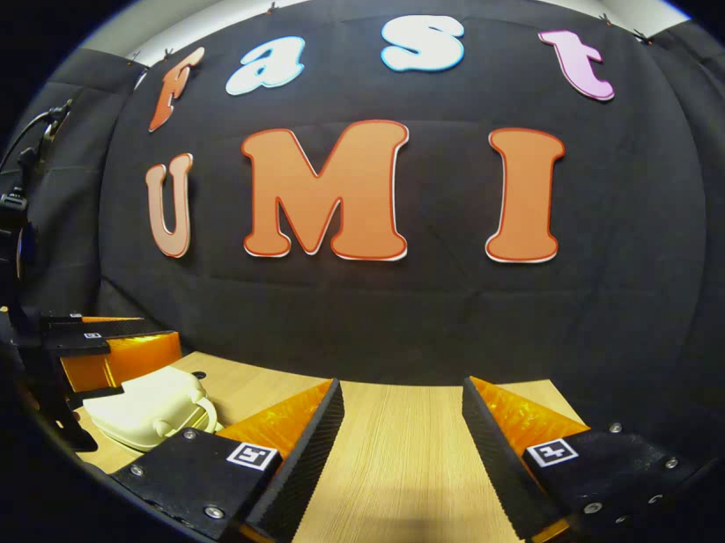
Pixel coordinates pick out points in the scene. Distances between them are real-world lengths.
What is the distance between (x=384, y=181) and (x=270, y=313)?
0.41 m

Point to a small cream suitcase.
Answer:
(148, 407)

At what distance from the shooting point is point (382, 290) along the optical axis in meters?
0.53

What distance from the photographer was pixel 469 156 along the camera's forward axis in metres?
0.42

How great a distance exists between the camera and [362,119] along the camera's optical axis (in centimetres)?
43.6

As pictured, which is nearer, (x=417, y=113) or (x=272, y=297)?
(x=417, y=113)

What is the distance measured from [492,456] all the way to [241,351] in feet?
2.42

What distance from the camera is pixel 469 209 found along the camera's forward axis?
446 millimetres

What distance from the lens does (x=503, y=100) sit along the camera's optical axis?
0.37 meters

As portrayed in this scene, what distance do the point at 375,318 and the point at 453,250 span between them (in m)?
0.21

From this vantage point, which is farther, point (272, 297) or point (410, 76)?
point (272, 297)

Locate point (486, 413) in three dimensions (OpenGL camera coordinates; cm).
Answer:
(5.2, -7.1, -10.0)

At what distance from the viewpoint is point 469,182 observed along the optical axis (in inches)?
16.94

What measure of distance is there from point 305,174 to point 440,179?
24.2cm

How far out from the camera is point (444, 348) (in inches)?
21.76

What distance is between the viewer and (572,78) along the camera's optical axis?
30.7 cm

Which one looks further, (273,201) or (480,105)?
(273,201)

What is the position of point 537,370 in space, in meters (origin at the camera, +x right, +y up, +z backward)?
(0.397, -0.269, -0.525)
